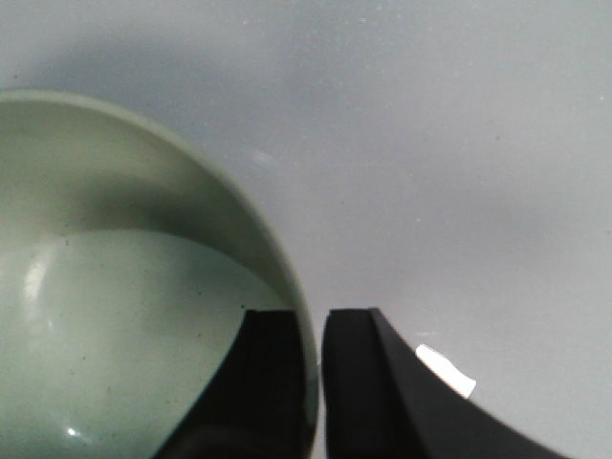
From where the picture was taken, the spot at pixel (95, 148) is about 13.5 cm away.
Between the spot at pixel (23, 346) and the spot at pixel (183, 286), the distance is 5.4 cm.
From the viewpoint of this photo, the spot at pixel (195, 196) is 15.1 cm away.
